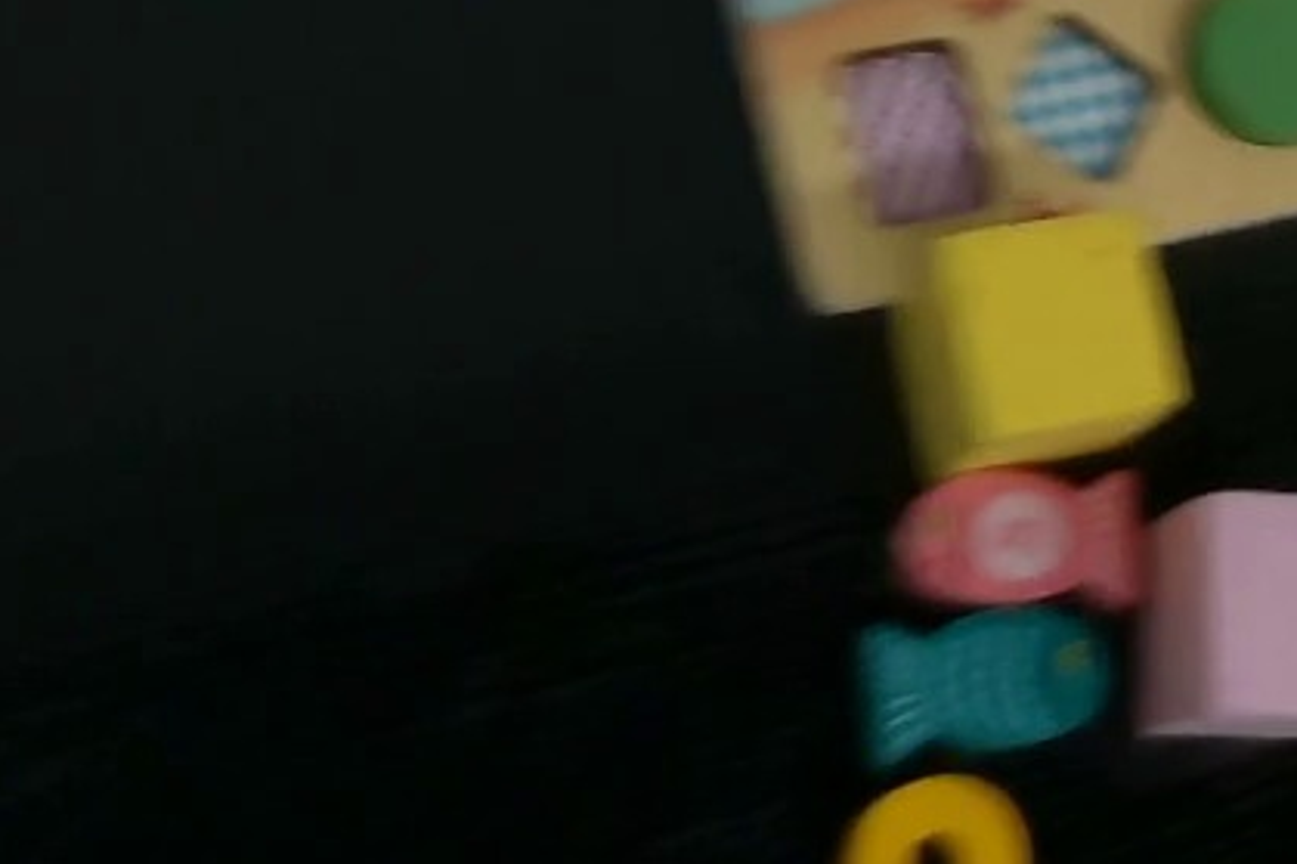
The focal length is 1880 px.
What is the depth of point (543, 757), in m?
0.316
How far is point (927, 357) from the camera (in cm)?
33.3
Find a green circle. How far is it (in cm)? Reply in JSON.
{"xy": [1276, 51], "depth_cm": 35.5}
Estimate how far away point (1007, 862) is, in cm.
31.5
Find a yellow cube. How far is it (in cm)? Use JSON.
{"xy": [1035, 329], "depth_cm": 32.1}
